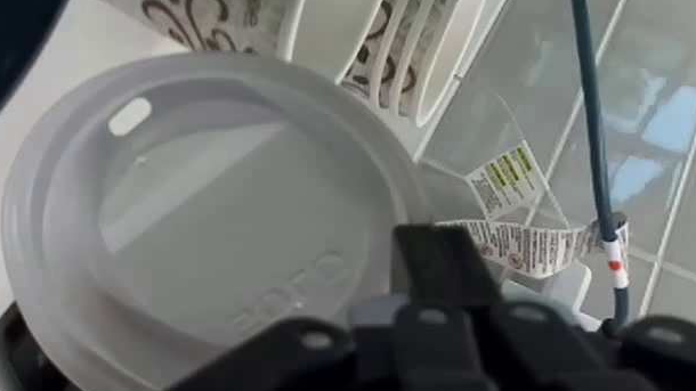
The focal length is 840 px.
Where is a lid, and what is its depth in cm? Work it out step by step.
Pixel: (211, 187)
Opposite edges: (12, 284), (385, 128)
Span in pixels = √((385 − 12)² + (284 − 128)²) = 404 px
Actual span ≈ 8.5 cm
Distance from the camera = focal length × actual span / span in pixels = 840 × 8.5 / 404 = 17.7 cm
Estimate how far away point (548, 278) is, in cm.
54.7
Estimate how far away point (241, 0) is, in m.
0.225
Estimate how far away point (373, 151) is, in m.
0.183
